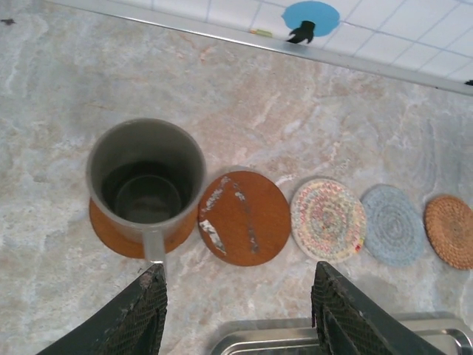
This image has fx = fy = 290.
[request] If this photo were rotated 180 degrees, would the multicoloured woven coaster @ [329, 219] end up left of centre?
[reply] yes
[request] Rotate the picture 90 degrees anticlockwise: which edge, bottom or top, is the blue-grey coaster @ [393, 225] now closer to?
[reply] top
[request] To push the blue-grey coaster @ [393, 225] off the nearer of the photo's left and right edges, which side of it do I poke, left or right?
[reply] left
[request] Should the camera swing right or left to bring the multicoloured woven coaster @ [329, 219] toward the centre of the view?
[reply] right
